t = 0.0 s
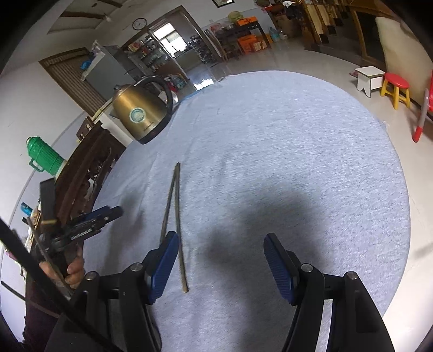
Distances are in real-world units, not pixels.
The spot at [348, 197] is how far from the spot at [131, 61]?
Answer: About 369.2 centimetres.
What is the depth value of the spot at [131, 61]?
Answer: About 215.0 centimetres.
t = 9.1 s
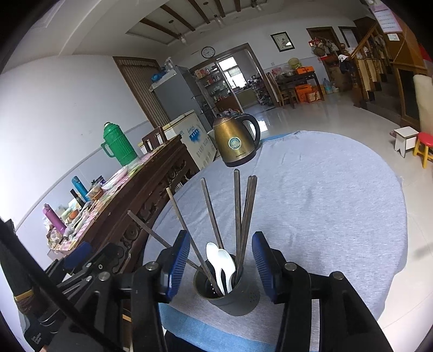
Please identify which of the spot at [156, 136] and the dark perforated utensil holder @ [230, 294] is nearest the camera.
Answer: The dark perforated utensil holder @ [230, 294].
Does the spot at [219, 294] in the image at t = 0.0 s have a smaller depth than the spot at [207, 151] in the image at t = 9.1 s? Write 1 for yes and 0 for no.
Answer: 1
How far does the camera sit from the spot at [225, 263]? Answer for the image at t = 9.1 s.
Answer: About 22.1 centimetres.
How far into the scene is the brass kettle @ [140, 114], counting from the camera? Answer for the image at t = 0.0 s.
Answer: About 42.7 centimetres.
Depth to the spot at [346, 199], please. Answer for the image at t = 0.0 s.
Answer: About 12.5 centimetres.
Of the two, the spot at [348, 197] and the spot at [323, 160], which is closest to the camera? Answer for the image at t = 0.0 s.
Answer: The spot at [348, 197].
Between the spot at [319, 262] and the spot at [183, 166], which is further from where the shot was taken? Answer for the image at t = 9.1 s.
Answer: The spot at [183, 166].
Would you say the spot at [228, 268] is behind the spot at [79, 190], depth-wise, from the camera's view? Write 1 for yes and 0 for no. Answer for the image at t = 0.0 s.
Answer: 0
